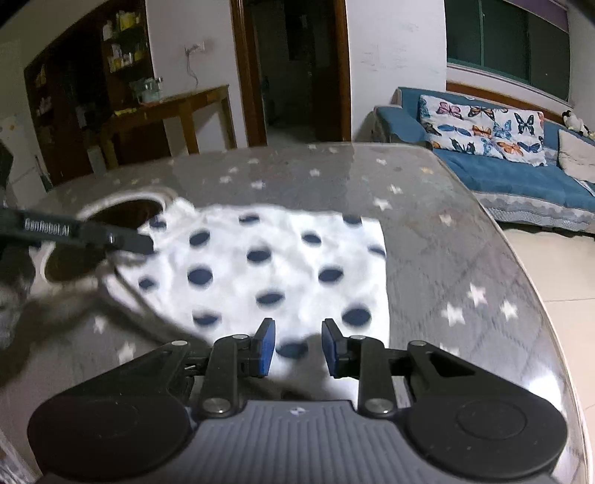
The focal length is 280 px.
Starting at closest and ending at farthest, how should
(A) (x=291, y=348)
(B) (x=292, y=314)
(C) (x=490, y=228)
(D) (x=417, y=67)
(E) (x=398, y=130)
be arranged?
(A) (x=291, y=348), (B) (x=292, y=314), (C) (x=490, y=228), (E) (x=398, y=130), (D) (x=417, y=67)

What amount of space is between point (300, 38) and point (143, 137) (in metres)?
2.514

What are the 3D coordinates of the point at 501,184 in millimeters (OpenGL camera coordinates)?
(1158, 411, -1205)

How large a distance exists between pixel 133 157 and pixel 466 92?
10.717 ft

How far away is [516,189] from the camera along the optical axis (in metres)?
1.188

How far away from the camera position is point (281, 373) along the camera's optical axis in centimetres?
15.2

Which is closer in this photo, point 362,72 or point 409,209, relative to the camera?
point 409,209

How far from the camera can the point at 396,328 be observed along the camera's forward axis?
0.203 metres

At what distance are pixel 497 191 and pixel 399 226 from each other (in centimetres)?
140.8

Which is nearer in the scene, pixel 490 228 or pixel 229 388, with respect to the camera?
pixel 229 388

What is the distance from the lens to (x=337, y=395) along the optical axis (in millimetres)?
134

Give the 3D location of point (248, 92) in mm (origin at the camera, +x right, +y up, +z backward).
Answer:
(-398, 1340, -1944)

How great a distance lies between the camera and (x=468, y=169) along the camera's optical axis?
127.2cm

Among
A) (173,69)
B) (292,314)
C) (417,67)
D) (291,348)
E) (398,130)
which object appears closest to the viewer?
(291,348)

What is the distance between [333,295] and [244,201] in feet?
0.781

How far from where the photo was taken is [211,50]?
170.3 cm

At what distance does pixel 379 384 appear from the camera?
0.207 ft

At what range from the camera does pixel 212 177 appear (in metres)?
0.475

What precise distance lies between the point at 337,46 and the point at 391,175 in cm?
185.9

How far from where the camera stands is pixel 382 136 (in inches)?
57.55

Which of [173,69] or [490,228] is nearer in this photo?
[490,228]

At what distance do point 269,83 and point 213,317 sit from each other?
412.5 cm

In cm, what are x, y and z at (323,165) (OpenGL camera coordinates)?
(4.8, 16.5, -47.6)
